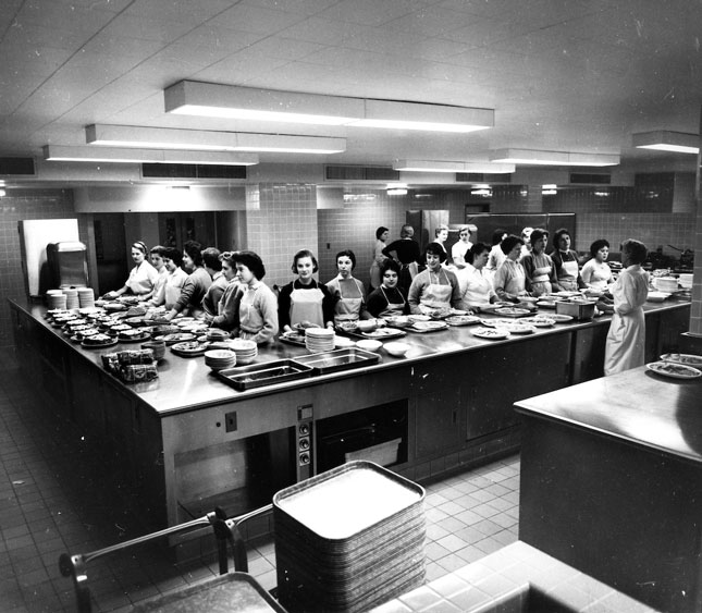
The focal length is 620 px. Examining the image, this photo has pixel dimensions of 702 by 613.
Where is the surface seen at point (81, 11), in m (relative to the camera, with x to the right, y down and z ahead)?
(-1.00, -1.10, 2.29)

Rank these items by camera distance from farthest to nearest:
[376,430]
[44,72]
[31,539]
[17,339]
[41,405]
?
[17,339] → [41,405] → [376,430] → [31,539] → [44,72]

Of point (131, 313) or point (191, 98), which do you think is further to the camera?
point (131, 313)

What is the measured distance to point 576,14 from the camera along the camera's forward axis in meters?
2.49

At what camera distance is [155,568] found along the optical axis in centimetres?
364

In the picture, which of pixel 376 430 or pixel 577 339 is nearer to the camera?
pixel 376 430

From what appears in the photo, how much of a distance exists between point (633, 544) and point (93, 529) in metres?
3.33

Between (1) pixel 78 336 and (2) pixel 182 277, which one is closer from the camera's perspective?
(1) pixel 78 336

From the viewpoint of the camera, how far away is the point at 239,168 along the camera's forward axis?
8.93 m

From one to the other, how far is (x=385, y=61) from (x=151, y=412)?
7.75ft

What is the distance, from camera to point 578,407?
272 cm

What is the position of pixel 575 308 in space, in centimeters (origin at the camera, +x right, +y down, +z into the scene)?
(229, 2, 631)

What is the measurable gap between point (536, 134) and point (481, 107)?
203cm

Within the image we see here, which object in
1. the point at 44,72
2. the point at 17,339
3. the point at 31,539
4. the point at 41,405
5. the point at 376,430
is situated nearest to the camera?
the point at 44,72

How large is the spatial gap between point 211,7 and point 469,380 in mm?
3595

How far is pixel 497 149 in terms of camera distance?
7934mm

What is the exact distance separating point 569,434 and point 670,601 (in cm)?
68

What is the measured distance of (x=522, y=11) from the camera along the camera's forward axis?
244 centimetres

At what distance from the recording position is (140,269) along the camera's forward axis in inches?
351

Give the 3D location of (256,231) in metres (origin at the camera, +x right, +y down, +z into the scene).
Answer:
(-1.43, -1.13, 9.31)

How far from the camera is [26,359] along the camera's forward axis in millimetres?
8000

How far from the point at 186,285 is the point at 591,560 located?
5.58m

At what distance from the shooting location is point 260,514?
1.93 m
